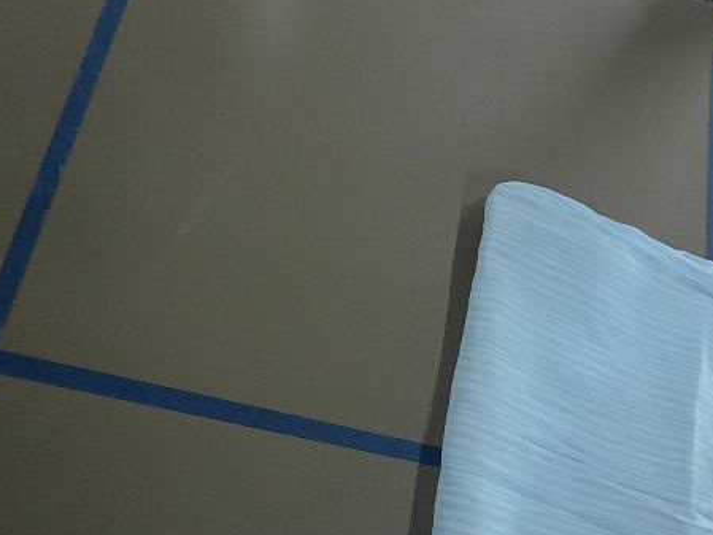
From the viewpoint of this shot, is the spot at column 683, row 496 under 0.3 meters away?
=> no
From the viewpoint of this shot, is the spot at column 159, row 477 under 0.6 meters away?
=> yes
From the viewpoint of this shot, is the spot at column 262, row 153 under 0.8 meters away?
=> yes
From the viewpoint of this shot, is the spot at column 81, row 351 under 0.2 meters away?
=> no
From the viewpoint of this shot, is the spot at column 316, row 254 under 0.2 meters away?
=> no
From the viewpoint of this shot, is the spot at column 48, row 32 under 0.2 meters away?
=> no
